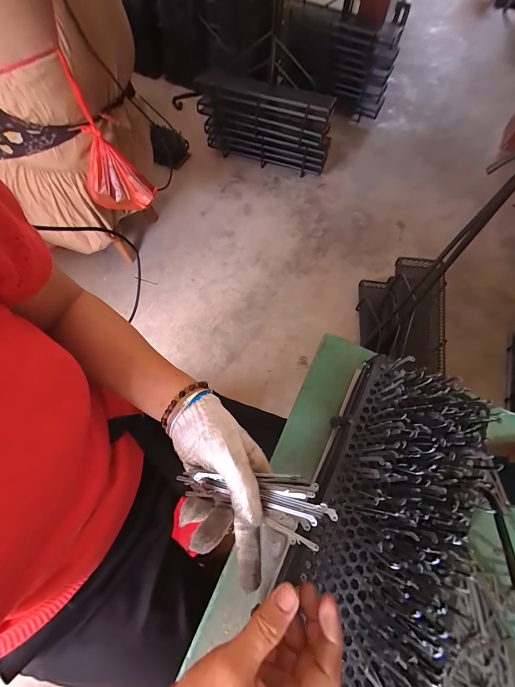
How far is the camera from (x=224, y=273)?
4.176 ft

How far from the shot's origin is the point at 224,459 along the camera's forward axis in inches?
9.95

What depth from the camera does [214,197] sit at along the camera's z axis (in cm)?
149.0

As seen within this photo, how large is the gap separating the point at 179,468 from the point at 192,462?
0.559 feet

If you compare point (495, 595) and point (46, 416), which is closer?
point (46, 416)

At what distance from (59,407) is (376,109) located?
2.148m

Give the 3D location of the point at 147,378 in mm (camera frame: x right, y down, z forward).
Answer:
(-115, 37, 304)

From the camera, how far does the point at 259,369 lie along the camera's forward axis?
1.081m

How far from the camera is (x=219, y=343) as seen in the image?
1.132m

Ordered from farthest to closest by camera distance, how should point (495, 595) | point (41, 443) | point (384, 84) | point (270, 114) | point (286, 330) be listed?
point (384, 84) > point (270, 114) > point (286, 330) > point (495, 595) > point (41, 443)

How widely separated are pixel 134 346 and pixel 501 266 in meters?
1.737

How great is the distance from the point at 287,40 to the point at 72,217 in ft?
5.270

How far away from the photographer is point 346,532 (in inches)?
11.39

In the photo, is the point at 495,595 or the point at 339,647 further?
the point at 495,595

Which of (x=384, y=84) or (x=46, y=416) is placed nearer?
(x=46, y=416)

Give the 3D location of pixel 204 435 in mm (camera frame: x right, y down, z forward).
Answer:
(-48, 84, 266)

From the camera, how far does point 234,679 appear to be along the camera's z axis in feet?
0.572

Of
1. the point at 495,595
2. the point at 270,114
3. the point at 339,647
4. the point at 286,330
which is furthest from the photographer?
the point at 270,114

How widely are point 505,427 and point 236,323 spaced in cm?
89.5

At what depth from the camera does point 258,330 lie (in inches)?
45.54

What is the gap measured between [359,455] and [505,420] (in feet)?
0.912

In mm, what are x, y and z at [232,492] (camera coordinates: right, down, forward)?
(-21, 126, 245)

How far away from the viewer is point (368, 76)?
4.952ft
